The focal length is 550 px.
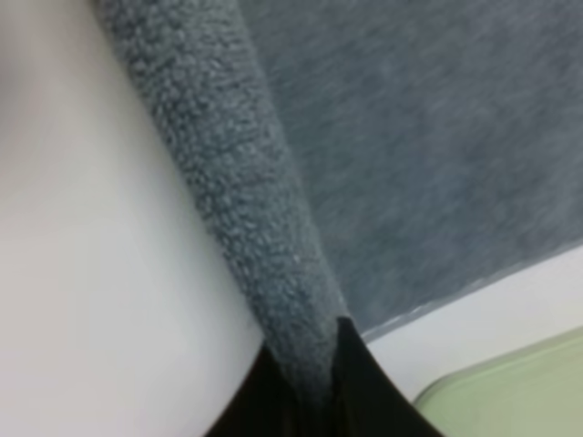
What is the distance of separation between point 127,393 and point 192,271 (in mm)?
68

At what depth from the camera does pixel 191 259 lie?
0.790 feet

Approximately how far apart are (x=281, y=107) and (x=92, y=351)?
0.470 feet

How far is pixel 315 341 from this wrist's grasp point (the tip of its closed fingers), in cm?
1.9

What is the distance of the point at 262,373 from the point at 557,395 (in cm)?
24.1

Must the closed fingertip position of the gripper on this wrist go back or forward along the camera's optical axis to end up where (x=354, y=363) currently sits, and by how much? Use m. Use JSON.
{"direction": "back", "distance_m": 0.025}

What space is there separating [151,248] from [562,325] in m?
0.196

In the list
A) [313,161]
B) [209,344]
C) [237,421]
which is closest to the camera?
[237,421]

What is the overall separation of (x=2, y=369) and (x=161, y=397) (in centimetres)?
7.1

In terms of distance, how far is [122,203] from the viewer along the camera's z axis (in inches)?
9.11

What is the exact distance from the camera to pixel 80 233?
234 mm

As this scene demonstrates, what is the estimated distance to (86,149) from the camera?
224 millimetres

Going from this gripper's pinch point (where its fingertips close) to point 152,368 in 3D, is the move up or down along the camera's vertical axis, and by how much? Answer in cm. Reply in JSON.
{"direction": "down", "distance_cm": 3.8}

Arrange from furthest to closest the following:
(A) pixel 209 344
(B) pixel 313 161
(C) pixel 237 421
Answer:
(A) pixel 209 344 > (B) pixel 313 161 > (C) pixel 237 421

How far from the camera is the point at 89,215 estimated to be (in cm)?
23.2

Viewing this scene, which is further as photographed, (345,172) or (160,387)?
(160,387)

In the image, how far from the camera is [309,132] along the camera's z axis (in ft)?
0.638

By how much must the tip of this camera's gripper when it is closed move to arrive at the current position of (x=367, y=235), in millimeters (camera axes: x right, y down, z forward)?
(25, -24, 90)

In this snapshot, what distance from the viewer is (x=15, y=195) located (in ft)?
0.746

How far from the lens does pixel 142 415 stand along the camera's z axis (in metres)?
0.262

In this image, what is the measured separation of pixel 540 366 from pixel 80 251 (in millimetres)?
222

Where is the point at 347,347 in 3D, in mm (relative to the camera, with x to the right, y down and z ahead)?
(10, 23, 100)

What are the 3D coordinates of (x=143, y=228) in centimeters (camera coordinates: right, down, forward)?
(-6.3, 0.3, 23.5)

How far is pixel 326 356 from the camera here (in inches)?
3.91

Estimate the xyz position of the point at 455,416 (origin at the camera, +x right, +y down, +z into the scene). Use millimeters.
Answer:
(80, 98, 278)

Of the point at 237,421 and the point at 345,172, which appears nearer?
the point at 237,421

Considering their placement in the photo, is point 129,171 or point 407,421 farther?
point 129,171
